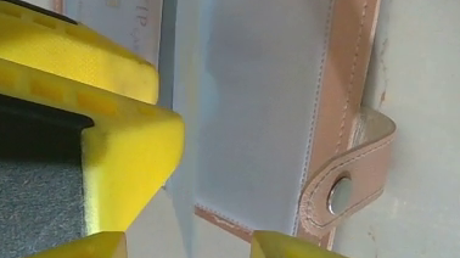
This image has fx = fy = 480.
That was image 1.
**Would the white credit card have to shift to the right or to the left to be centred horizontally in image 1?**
right

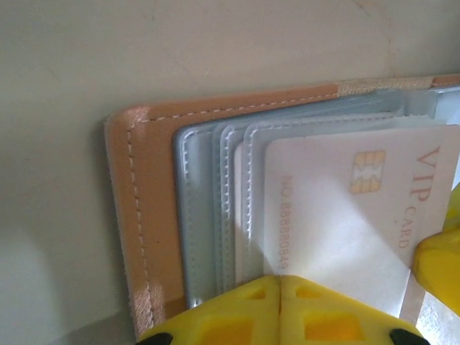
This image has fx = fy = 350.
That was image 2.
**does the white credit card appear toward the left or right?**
right

